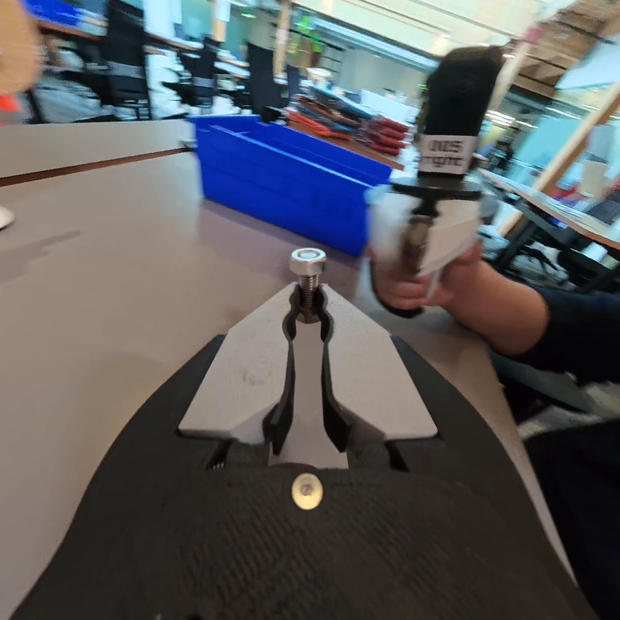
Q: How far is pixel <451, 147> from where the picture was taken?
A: 21.2 centimetres
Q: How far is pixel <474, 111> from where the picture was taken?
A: 18.9 centimetres
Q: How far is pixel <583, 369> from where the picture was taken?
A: 32.5 centimetres
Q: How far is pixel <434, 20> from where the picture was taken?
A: 498.9 centimetres
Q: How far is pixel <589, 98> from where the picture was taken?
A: 429.1 centimetres
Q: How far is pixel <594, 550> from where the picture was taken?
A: 21.2 centimetres
